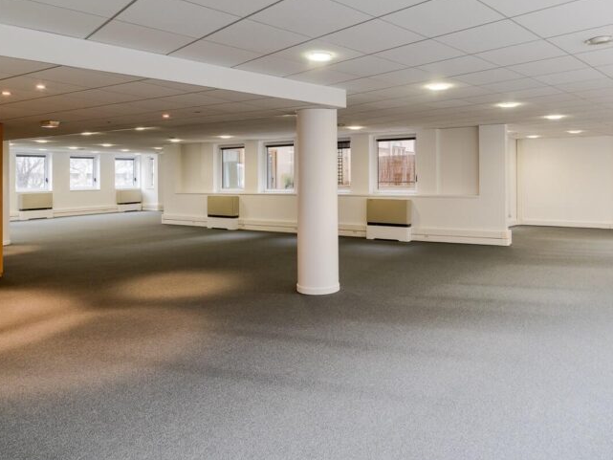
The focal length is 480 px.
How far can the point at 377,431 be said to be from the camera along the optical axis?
2951 millimetres

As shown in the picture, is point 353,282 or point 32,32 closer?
point 32,32

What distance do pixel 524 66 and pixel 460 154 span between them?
21.0 ft

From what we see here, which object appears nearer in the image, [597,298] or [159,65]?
[159,65]

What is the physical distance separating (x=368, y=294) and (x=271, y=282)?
1477 mm

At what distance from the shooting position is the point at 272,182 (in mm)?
14113

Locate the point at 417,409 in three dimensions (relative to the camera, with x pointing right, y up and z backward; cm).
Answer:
(71, -115, -323)

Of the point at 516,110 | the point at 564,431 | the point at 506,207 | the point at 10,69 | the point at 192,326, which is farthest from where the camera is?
the point at 506,207

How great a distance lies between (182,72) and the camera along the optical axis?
14.1 feet

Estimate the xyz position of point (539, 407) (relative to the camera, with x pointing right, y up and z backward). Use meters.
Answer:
(1.49, -1.13, -3.26)

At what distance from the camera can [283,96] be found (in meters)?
5.26

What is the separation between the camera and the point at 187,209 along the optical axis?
15.0 meters

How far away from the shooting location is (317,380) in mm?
3656

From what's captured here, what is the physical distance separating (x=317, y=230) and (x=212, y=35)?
121 inches

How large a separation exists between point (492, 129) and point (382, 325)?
705 cm

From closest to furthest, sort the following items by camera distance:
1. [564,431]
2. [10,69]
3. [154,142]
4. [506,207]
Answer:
1. [564,431]
2. [10,69]
3. [506,207]
4. [154,142]

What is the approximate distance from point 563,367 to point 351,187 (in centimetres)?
894

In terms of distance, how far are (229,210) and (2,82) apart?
9815 millimetres

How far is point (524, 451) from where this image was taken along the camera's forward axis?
2.76 m

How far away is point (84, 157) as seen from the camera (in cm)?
1730

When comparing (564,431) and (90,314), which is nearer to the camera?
(564,431)

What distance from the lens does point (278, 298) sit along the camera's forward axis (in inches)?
237

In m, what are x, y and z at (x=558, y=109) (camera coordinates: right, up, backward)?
(4.09, 1.99, -7.89)
